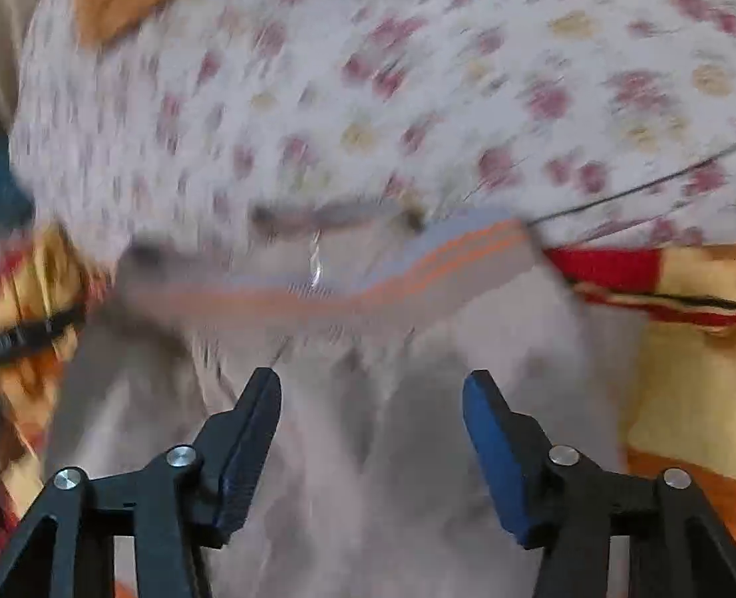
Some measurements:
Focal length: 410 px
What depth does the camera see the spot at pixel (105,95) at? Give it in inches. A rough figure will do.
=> 16in
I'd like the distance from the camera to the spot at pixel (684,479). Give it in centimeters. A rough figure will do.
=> 6cm
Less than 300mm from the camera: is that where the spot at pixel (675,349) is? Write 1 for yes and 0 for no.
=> 1
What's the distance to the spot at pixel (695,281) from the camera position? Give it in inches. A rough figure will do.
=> 8in
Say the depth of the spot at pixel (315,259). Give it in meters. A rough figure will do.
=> 0.29m
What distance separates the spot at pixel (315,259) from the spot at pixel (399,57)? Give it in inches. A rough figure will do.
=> 6in
